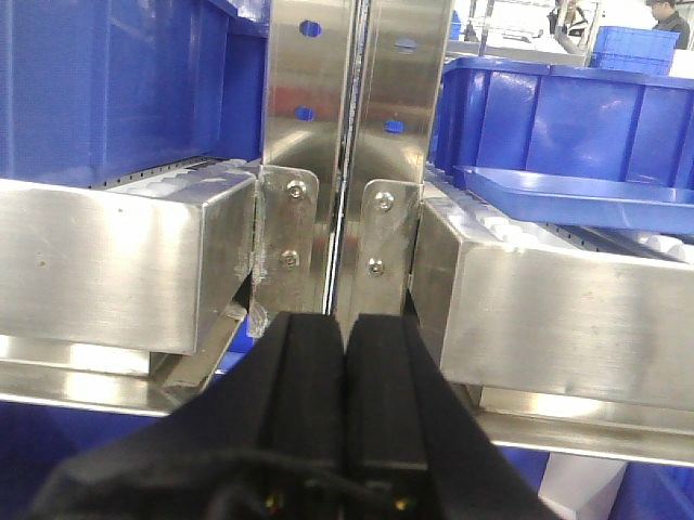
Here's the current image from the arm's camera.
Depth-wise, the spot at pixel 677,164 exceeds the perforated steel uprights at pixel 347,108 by 389 millimetres.
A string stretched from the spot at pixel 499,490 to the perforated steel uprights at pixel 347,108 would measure 289 millimetres.
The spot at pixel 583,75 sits 694 millimetres from the camera.
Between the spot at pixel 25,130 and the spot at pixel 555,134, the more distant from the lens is the spot at pixel 555,134.
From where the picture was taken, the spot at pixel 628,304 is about 238 millimetres away.
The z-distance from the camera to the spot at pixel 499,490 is 64 millimetres.
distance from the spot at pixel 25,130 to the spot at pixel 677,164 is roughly 758 millimetres
